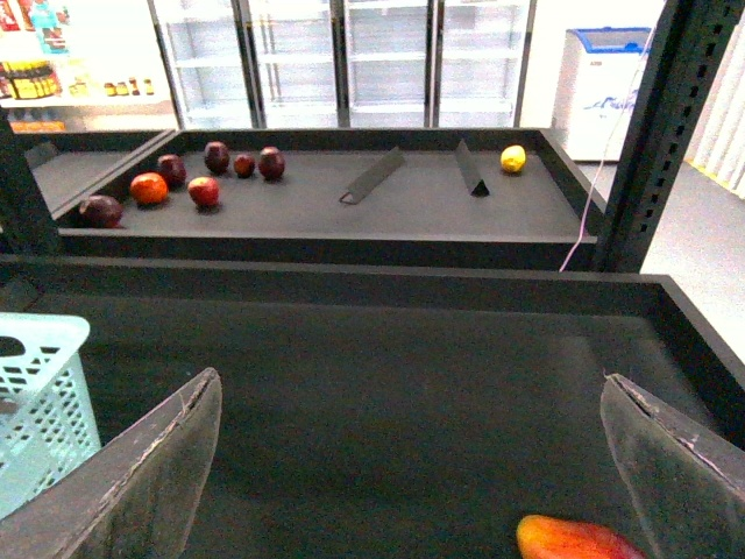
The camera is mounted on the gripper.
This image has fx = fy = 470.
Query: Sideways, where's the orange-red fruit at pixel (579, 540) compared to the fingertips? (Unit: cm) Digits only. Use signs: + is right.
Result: 18.5
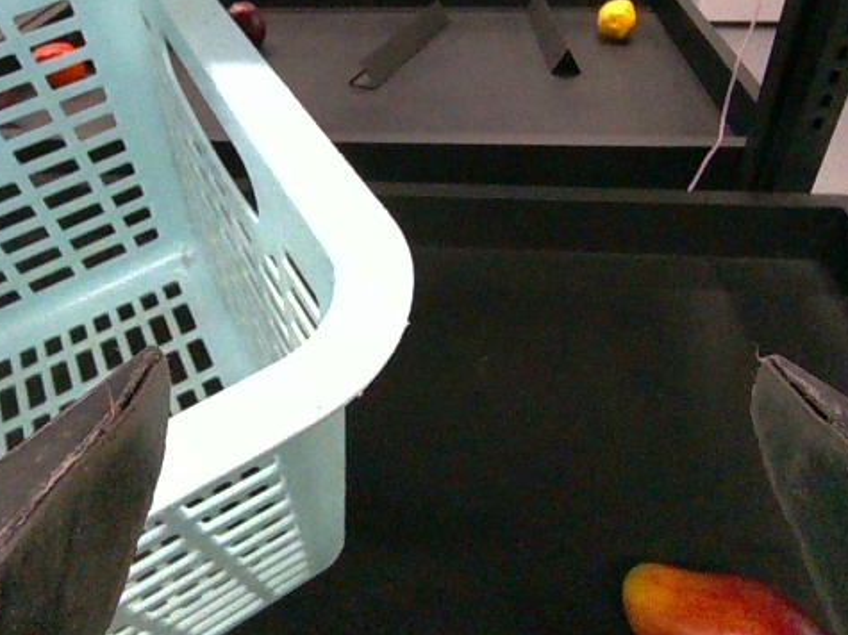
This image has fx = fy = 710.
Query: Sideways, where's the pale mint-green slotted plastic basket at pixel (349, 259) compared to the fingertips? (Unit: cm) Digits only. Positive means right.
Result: -2.1
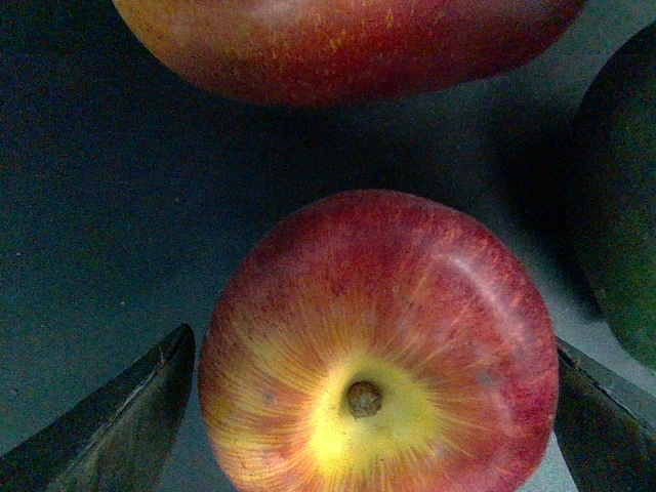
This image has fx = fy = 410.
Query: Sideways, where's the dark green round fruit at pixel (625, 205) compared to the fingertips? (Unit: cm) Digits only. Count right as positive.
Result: 5.5
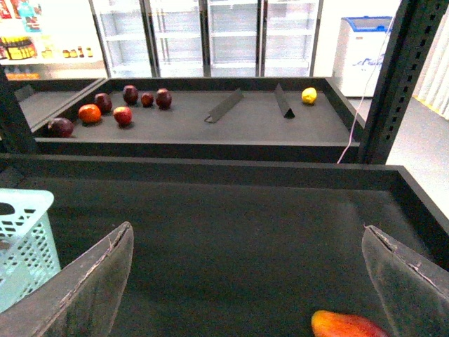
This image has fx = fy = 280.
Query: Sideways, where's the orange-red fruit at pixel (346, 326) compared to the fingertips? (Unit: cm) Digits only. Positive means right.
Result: 18.2
